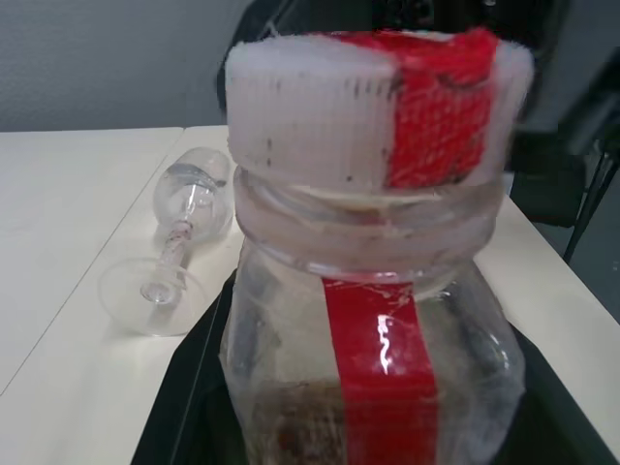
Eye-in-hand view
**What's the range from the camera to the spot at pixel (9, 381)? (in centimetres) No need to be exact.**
Depth: 25cm.

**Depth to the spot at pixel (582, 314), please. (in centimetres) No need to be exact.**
It's about 28cm away.

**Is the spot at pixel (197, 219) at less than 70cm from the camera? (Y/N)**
Y

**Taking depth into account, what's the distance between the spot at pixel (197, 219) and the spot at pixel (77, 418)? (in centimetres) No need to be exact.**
Estimated: 18cm.

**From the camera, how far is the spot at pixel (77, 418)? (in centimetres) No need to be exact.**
Roughly 22cm from the viewpoint.

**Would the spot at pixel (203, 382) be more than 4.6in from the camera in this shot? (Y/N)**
N

